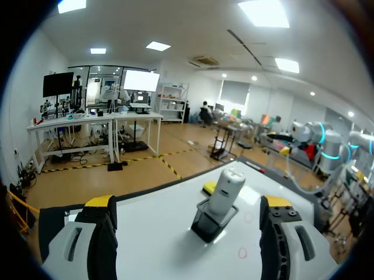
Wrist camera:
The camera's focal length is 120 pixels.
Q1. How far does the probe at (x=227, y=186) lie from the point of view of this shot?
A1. Around 0.7 feet

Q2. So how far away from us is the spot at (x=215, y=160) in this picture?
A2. Around 8.1 feet

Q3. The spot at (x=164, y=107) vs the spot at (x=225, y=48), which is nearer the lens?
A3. The spot at (x=225, y=48)

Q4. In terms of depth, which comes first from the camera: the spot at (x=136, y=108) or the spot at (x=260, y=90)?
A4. The spot at (x=136, y=108)

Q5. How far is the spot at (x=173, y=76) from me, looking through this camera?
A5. Around 14.5 feet

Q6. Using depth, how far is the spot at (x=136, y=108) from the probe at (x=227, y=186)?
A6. Around 7.0 feet

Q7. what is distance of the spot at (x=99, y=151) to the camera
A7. Around 6.1 feet

